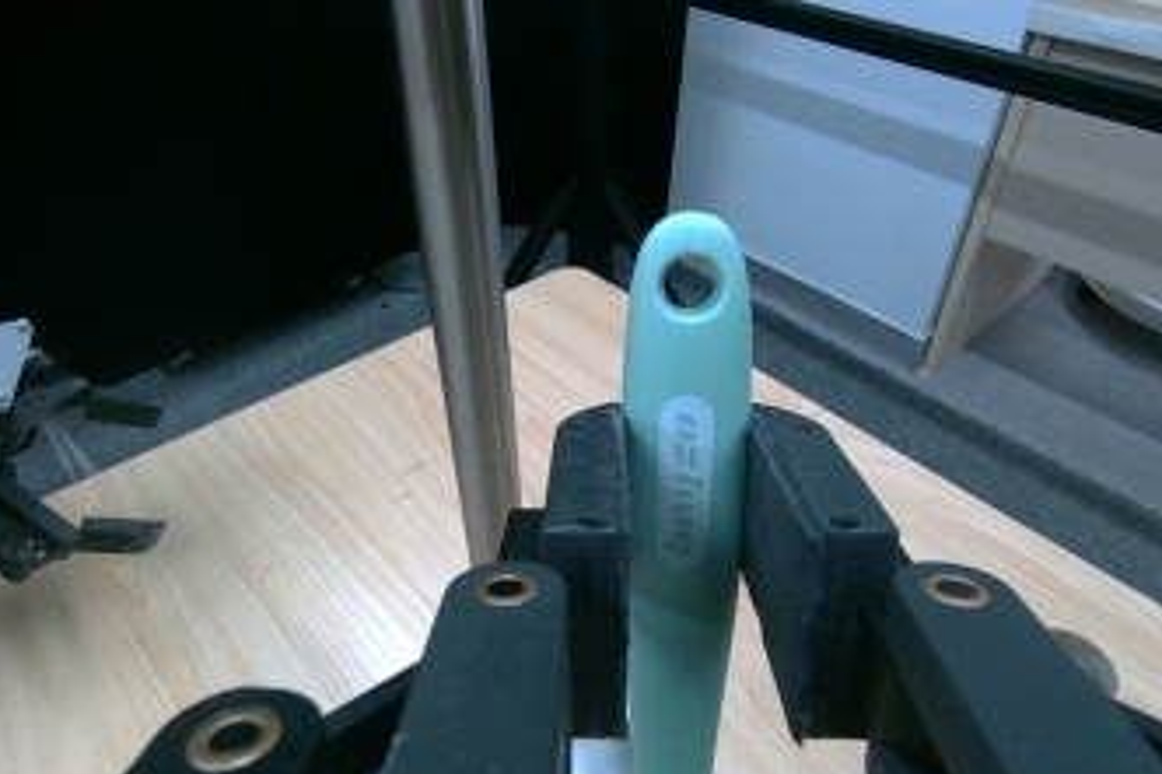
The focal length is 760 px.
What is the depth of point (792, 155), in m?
1.593
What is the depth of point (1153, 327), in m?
1.665
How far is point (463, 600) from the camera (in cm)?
6.7
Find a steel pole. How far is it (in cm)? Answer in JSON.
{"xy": [432, 89], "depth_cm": 14.2}
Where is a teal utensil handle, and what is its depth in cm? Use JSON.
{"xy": [687, 341], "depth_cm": 9.4}
